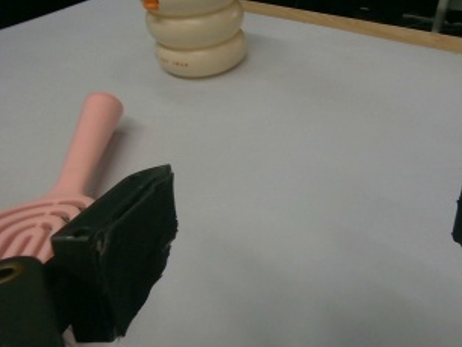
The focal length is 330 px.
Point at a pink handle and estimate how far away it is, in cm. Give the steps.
Location: (102, 109)
Edges: (71, 142), (100, 154)
Apparent size = sqrt((100 - 71)**2 + (154 - 142)**2) = 31 px
Physical size ~ 2.3 cm
Distance from the camera = focal length * physical size / apparent size = 330 * 2.3 / 31 = 24.5 cm
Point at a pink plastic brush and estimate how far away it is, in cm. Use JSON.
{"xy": [11, 234], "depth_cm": 18.2}
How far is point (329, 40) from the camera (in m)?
0.414
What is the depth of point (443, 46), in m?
0.429
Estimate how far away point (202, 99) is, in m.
0.325
